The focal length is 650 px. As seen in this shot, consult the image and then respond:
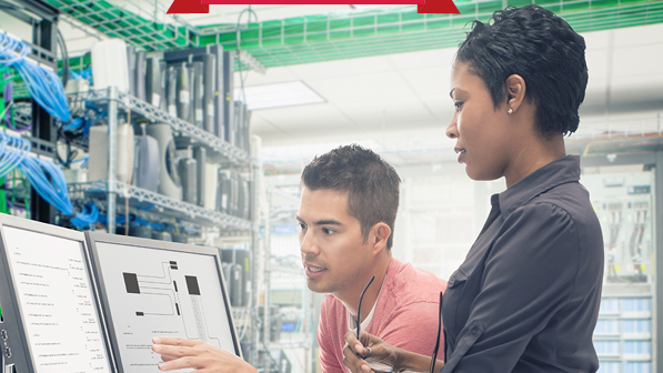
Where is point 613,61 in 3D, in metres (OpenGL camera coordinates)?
(2.42, 1.08, -5.62)

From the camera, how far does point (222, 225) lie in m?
4.33

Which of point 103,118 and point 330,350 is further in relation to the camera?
point 103,118

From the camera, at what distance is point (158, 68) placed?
3.43 m

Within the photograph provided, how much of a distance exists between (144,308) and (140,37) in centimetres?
351

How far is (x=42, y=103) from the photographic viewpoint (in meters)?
2.98

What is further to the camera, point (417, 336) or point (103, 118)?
point (103, 118)

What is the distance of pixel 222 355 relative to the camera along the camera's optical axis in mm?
1241

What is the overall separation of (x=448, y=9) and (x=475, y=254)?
3279mm

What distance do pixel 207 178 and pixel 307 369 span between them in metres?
3.95

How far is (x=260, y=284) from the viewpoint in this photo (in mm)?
7981

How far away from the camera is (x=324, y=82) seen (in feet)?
20.2

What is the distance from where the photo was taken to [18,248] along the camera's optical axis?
108cm

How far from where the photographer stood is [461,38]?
4.44m

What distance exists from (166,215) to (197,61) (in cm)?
98

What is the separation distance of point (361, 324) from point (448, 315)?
0.61 metres

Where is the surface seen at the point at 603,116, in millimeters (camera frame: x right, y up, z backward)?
(2946, 766, -7093)

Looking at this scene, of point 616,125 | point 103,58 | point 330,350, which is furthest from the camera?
point 616,125

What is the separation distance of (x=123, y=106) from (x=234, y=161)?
1.37 metres

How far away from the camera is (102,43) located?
3145 mm

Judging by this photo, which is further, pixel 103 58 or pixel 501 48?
pixel 103 58

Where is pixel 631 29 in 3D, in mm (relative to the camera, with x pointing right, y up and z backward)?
(2254, 1183, -4912)

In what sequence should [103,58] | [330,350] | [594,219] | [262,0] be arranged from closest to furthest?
[594,219], [330,350], [103,58], [262,0]
